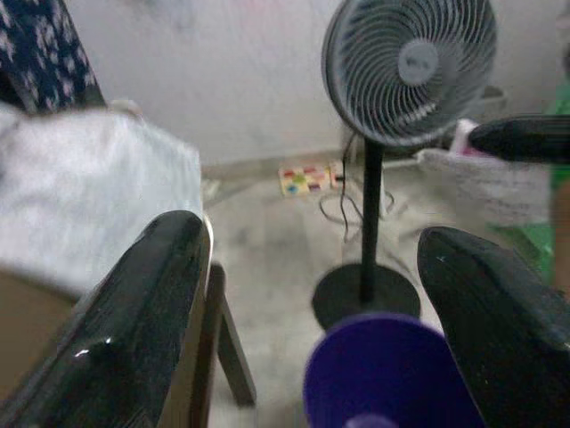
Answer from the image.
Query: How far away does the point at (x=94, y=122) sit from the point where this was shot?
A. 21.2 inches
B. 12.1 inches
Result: B
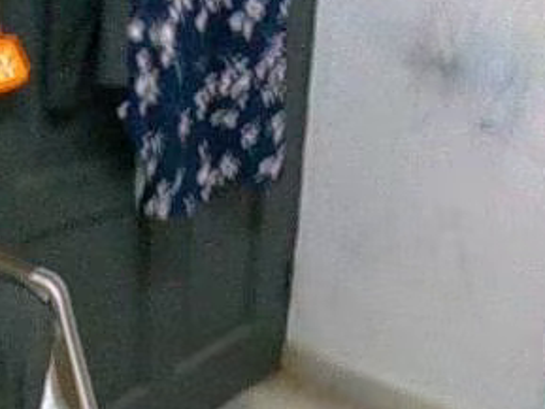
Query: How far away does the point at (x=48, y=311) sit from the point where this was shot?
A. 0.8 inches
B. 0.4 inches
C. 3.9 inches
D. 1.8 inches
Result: C
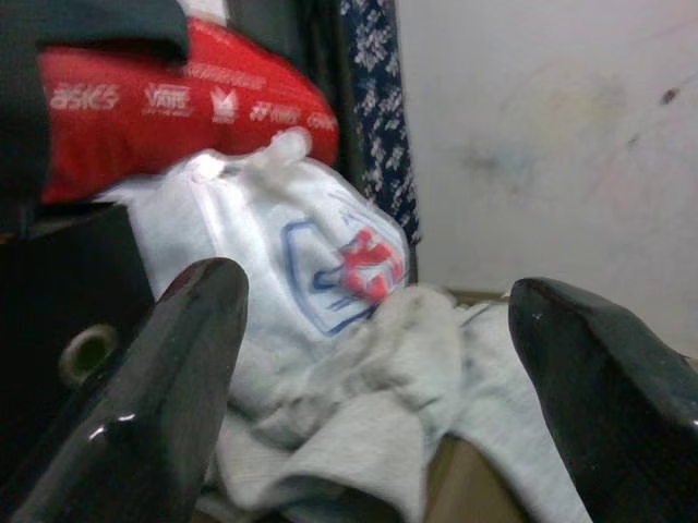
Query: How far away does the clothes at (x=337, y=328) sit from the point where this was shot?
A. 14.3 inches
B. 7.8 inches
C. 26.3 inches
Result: A
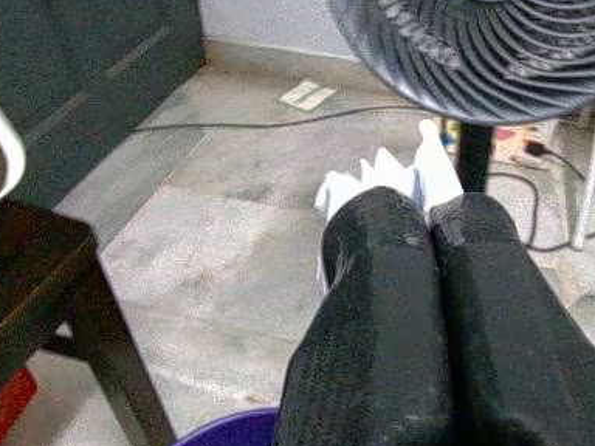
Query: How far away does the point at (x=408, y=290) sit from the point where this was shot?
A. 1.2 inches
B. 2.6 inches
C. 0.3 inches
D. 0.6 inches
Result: B
